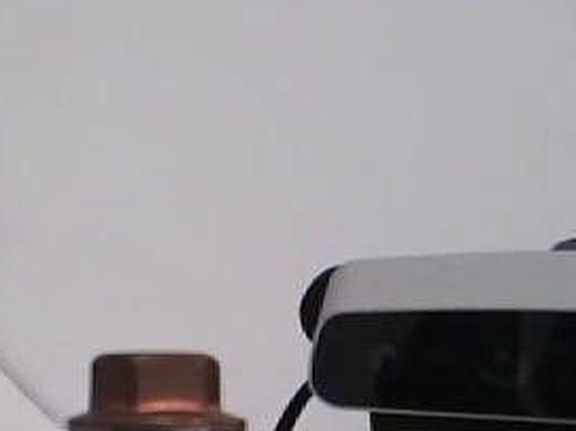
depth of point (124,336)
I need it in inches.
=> 35.1
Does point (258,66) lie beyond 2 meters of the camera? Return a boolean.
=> False
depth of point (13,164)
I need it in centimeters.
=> 92.5
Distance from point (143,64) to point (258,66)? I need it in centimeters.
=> 10.2
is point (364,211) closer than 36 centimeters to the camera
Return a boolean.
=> False
